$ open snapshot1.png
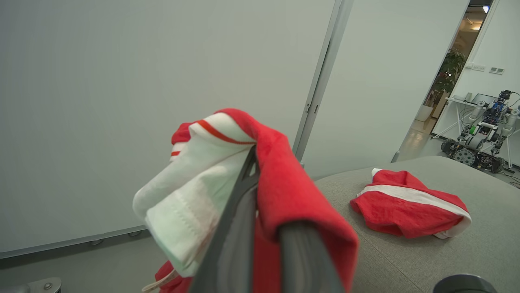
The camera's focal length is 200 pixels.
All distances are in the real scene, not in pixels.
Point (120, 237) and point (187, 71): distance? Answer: 565 millimetres
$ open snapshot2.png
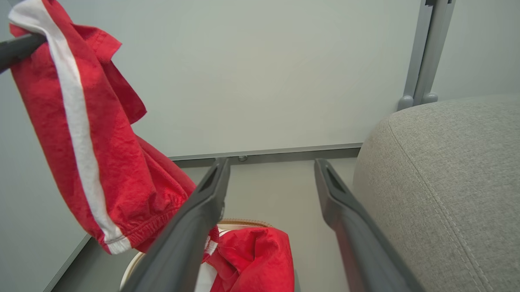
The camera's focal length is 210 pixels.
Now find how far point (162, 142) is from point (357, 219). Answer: 834 millimetres
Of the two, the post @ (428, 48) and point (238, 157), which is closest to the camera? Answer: the post @ (428, 48)
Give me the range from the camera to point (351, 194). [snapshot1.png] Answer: 498 millimetres
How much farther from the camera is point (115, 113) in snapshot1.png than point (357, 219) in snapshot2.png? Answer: 363 millimetres
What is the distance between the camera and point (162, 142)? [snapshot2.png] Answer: 802 millimetres
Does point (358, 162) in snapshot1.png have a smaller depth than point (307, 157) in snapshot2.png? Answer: no
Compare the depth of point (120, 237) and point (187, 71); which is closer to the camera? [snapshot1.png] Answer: point (187, 71)
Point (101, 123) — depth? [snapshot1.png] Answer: 428 millimetres
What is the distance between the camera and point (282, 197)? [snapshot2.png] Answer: 671 millimetres
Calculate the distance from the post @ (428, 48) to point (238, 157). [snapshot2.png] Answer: 698 millimetres
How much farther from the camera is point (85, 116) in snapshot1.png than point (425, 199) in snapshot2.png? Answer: 172 millimetres
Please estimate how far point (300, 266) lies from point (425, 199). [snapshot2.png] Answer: 357 millimetres
